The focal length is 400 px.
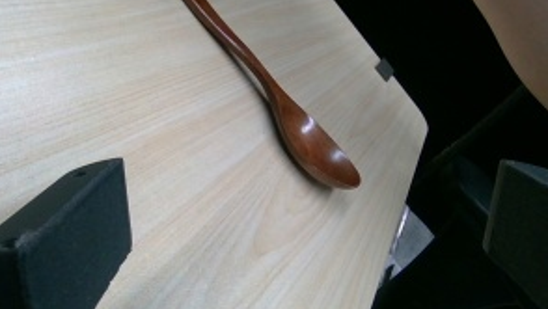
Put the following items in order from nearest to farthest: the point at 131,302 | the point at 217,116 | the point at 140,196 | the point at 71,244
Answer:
the point at 71,244, the point at 131,302, the point at 140,196, the point at 217,116

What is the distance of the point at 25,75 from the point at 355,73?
0.960 feet

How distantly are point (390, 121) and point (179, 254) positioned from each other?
0.277 metres

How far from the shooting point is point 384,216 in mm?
273

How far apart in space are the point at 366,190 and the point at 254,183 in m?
0.105

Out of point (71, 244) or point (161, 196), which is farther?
point (161, 196)

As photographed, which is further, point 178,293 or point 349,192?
point 349,192

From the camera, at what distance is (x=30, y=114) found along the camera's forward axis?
0.138m

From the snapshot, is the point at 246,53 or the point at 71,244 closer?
the point at 71,244

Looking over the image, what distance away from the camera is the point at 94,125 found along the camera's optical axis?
0.153 m

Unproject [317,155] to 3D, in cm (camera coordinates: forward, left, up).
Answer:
(23.0, -2.5, 0.0)

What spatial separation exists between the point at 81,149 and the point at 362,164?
0.649ft

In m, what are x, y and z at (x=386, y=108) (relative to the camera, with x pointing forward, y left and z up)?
(0.388, -0.108, 0.044)

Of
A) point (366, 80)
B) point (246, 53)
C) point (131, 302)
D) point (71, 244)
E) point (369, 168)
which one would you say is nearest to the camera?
point (71, 244)

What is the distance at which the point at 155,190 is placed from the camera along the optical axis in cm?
15.8

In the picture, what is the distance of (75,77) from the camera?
0.522 ft

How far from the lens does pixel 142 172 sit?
0.158m

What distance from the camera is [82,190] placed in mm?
74

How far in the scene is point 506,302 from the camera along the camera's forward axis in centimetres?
38.8

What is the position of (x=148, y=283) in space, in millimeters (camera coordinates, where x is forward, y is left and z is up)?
(136, 43, -44)

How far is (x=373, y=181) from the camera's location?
0.289m

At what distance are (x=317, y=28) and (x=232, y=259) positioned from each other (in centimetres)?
27.1

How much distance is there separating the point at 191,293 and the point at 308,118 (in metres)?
0.130
